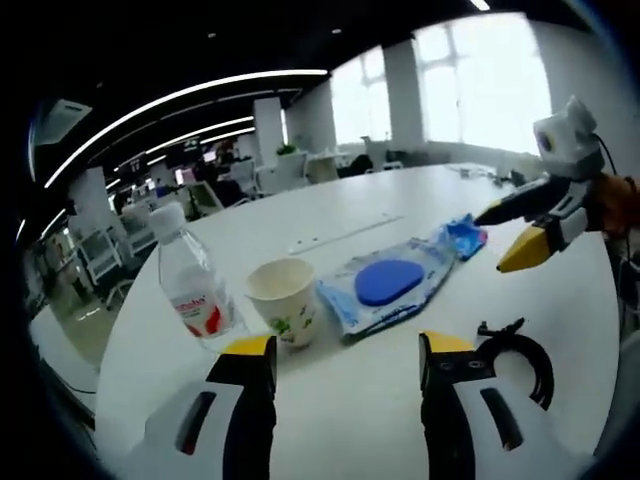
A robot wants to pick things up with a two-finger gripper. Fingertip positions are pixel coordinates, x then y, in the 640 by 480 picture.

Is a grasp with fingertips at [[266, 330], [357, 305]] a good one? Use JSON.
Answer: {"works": false, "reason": "slips"}

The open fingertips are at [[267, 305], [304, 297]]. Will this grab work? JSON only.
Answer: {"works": false, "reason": "too_narrow"}

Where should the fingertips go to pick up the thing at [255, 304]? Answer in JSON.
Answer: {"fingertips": [[246, 313], [325, 286]]}

